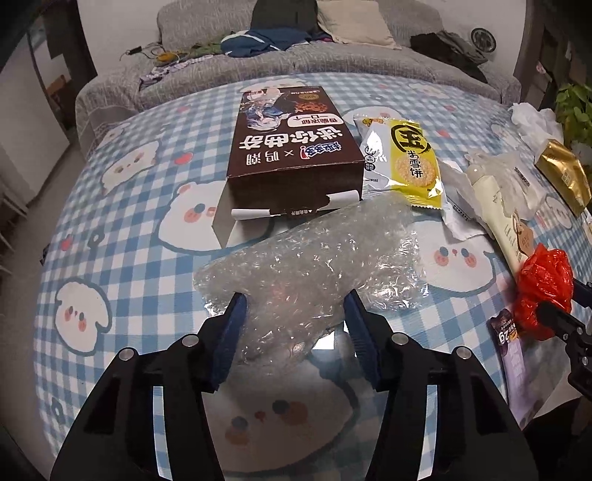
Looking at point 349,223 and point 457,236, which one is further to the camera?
point 457,236

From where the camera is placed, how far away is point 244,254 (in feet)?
0.427

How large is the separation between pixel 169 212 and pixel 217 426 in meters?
0.175

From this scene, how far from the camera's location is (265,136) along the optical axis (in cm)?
15.6

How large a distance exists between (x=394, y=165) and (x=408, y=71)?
93.5cm

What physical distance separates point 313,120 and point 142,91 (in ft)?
2.884

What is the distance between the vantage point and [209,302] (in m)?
0.129

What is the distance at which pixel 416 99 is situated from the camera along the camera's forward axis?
304 mm

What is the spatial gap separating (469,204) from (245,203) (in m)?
0.187

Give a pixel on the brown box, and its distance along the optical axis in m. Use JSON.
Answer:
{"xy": [292, 155], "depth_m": 0.142}

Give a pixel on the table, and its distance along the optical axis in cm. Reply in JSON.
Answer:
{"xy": [122, 237], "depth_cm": 17.2}

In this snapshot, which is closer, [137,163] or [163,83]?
[137,163]

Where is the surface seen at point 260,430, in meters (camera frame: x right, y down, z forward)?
(-0.019, 0.109, 0.099)

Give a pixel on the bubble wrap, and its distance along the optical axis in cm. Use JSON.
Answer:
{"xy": [315, 259], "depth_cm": 12.4}

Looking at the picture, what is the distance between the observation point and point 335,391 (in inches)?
4.35

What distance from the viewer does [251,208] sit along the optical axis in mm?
146

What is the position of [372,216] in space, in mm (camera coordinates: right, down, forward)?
(47, -16, 132)

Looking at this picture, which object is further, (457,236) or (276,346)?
(457,236)

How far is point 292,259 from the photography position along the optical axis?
0.406ft

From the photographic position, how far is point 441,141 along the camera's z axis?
232mm
